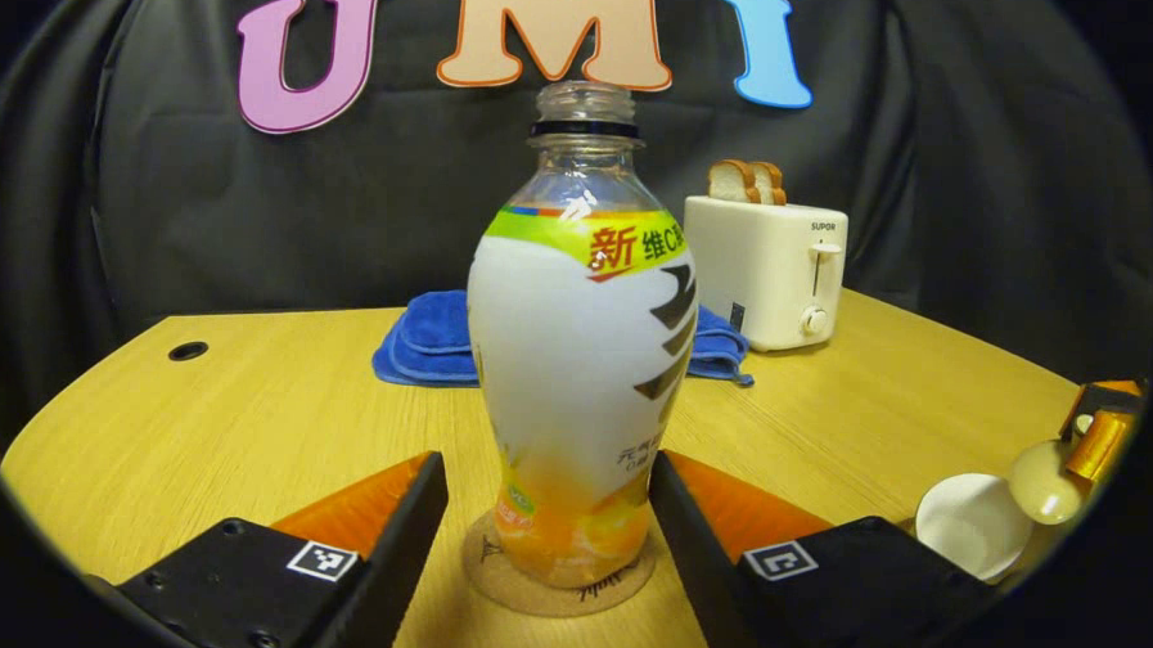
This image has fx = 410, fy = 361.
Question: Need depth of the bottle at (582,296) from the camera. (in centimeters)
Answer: 8.6 centimeters

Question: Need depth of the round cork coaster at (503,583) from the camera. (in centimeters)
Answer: 12.5 centimeters

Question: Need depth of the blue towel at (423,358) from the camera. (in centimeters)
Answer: 34.7 centimeters

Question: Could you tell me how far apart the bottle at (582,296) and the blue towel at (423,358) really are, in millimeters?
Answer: 296 millimeters

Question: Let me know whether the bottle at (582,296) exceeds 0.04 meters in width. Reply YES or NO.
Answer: YES

